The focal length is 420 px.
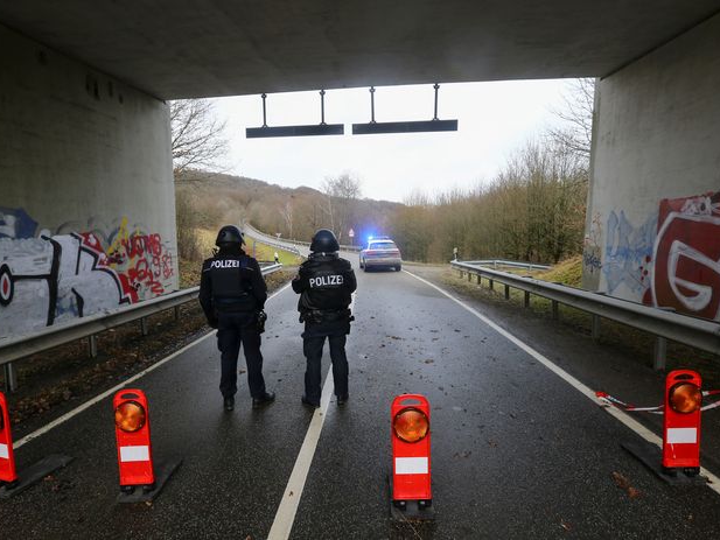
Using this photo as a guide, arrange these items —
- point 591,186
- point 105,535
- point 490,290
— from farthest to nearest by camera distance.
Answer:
point 490,290
point 591,186
point 105,535

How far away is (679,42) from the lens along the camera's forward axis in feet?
24.8

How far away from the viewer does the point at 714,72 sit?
268 inches

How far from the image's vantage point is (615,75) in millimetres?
9745

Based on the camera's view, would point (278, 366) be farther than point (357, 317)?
No

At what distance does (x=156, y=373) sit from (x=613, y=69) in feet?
36.4

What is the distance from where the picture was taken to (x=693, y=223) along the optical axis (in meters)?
7.24

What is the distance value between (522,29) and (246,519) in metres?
8.37

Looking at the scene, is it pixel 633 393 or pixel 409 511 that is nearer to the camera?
pixel 409 511

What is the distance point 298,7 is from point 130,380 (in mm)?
6021

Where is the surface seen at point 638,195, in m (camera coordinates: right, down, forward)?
(5.81, -1.55, 8.83)

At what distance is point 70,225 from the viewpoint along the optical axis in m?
8.05

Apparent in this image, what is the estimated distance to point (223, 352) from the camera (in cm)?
473

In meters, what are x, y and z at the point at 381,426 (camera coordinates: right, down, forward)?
(0.21, 1.55, 4.15)

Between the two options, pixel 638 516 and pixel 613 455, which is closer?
pixel 638 516

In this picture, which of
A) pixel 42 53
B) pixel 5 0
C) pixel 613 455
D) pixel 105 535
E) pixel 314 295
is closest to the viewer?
pixel 105 535

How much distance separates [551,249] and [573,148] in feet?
29.8

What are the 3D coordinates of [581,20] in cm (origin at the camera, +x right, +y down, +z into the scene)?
(371, -418, 708)

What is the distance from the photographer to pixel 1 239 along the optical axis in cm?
647

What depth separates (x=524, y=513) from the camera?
9.33ft

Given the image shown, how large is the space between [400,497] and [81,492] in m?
2.38

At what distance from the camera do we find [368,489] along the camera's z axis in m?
3.12

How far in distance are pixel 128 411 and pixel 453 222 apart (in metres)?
40.7
